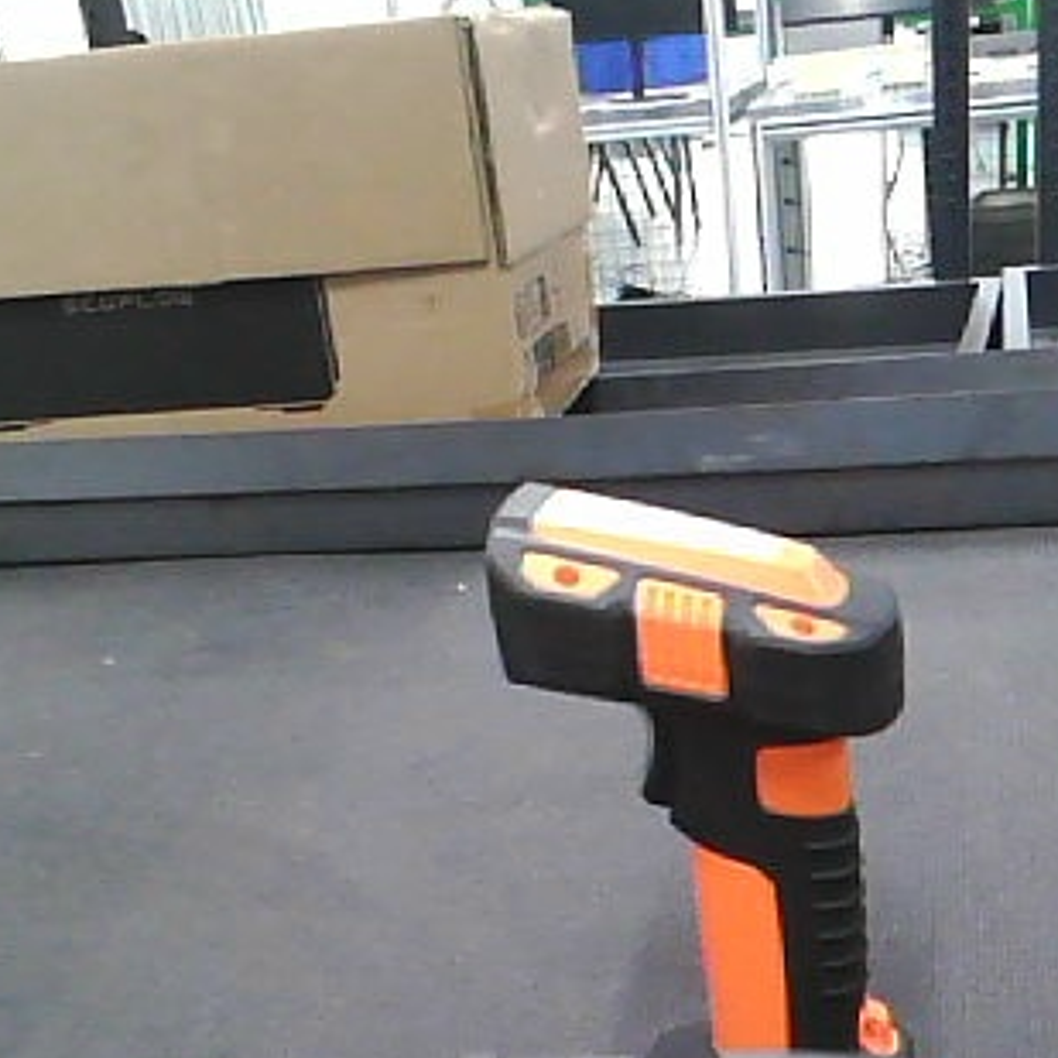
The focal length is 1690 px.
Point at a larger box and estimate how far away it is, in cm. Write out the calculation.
Pixel: (299, 227)
Edge pixels: (137, 49), (172, 431)
Span in pixels = sqrt((172 - 137)^2 + (431 - 49)^2) = 384 px
Actual span: about 22.5 cm
Depth = focal length * actual span / span in pixels = 1690 * 22.5 / 384 = 99.0 cm
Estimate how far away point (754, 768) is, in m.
0.431
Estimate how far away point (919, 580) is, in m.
0.899
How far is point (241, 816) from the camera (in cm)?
72.1
